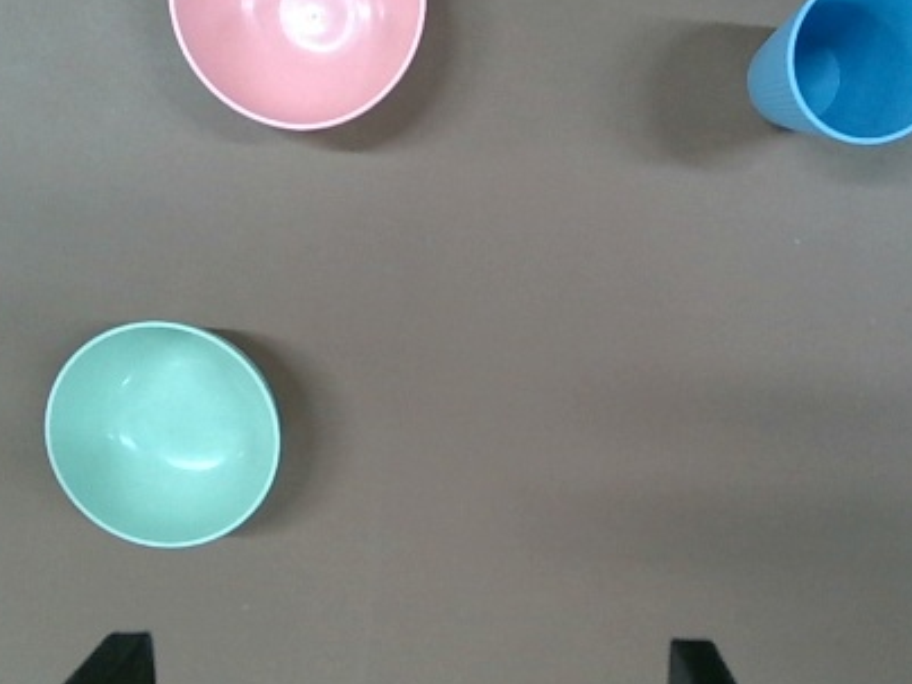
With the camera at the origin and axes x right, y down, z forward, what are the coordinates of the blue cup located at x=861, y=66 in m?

(0.215, -0.154, 0.487)

